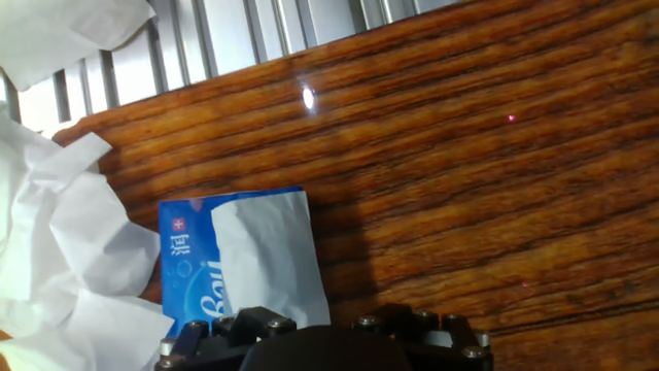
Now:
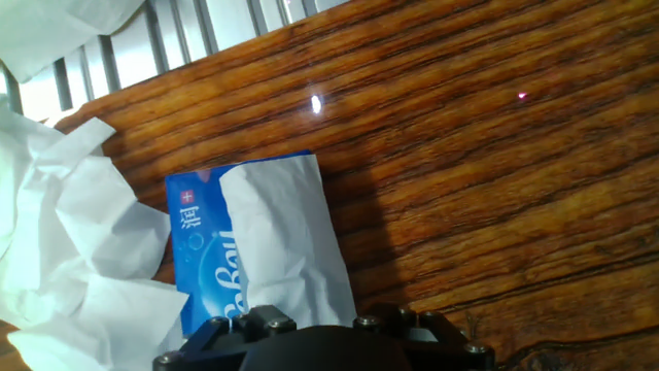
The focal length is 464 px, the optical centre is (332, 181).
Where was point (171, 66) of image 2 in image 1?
[170, 86]
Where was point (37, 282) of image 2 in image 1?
[28, 294]
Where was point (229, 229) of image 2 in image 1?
[217, 260]
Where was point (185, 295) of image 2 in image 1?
[171, 319]
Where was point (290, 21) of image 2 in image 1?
[290, 49]
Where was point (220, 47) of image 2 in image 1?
[220, 72]
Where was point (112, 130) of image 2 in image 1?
[109, 147]
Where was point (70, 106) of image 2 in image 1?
[68, 118]
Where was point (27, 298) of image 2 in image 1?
[17, 307]
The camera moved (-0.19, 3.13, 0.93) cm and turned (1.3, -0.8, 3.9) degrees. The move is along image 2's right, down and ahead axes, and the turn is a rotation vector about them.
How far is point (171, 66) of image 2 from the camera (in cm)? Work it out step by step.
In image 1: (170, 86)
Lens distortion: small
Corrected for the turn = (170, 86) rotated by (-1.3, 0.8, -3.9) degrees = (172, 108)
Shift in y = 108 - 66 = 42 px
Pixels from centre = 108 - 181 = -73 px
Depth = (focal length * move down - pixels from centre * move ahead) / shift = (464 * 3.13 - (-73) * 0.93) / 42 = (1452.32 - (-67.89)) / 42 = 1520.21 / 42 = 36.2 cm
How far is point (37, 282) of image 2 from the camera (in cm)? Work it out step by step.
In image 1: (28, 294)
Lens distortion: small
Corrected for the turn = (28, 294) rotated by (-1.3, 0.8, -3.9) degrees = (44, 324)
Shift in y = 324 - 282 = 42 px
Pixels from centre = 324 - 181 = 143 px
Depth = (focal length * move down - pixels from centre * move ahead) / shift = (464 * 3.13 - 143 * 0.93) / 42 = (1452.32 - 132.99) / 42 = 1319.33 / 42 = 31.4 cm
